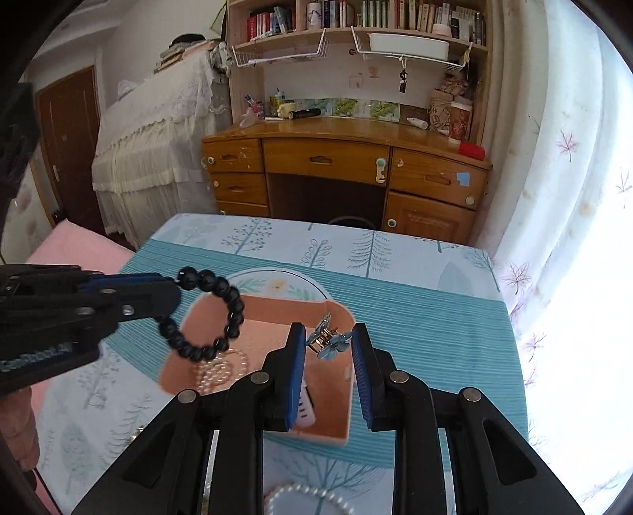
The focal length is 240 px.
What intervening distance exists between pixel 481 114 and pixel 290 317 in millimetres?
1072

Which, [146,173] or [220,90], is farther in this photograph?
[146,173]

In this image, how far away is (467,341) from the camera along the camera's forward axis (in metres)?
0.252

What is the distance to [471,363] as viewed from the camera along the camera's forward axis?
230 mm

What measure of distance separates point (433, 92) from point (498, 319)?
3.688ft

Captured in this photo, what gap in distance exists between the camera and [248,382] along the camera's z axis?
71 millimetres

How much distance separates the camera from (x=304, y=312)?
26.7 centimetres

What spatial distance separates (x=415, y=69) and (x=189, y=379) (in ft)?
4.596

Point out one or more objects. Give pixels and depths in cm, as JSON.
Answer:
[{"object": "small hair clip", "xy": [330, 340], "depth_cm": 13.3}]

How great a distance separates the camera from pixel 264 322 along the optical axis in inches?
10.95

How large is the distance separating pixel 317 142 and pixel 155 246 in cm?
64.7

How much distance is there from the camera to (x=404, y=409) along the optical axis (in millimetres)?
61

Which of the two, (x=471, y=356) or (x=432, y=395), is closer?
(x=432, y=395)

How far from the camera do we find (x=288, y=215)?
3.851 feet

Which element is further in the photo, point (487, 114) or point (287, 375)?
point (487, 114)

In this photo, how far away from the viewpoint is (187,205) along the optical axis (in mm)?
1088

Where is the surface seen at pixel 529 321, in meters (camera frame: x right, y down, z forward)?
(0.434, 0.109, 0.378)

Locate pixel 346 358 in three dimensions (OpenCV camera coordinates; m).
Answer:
(0.021, 0.092, 0.242)
